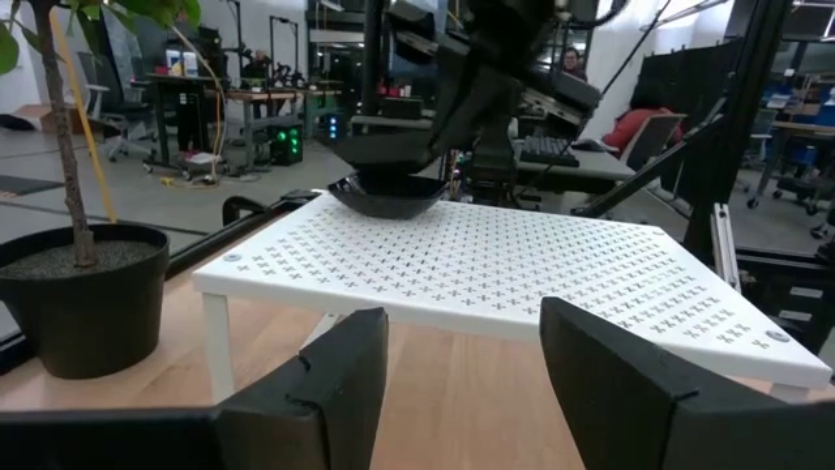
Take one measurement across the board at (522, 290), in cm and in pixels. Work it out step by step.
Real span ≈ 32.1 cm
Edges: (196, 282), (741, 296)
Span in the image = sqrt((741 - 196)^2 + (296 - 282)^2) = 545 px
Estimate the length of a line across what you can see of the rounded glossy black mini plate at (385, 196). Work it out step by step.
Real span ≈ 8.7 cm
Edges: (330, 192), (439, 199)
Span in the image = sqrt((439 - 330)^2 + (199 - 192)^2) = 109 px
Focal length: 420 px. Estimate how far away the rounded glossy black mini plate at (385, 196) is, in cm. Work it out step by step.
Depth = focal length * real span / span in the image = 420 * 8.7 / 109 = 33.5 cm
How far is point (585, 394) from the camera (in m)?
0.083
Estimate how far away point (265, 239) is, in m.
0.290
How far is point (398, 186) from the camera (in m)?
0.371
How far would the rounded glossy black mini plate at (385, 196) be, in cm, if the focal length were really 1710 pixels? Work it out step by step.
Depth = focal length * real span / span in the image = 1710 * 8.7 / 109 = 136.5 cm
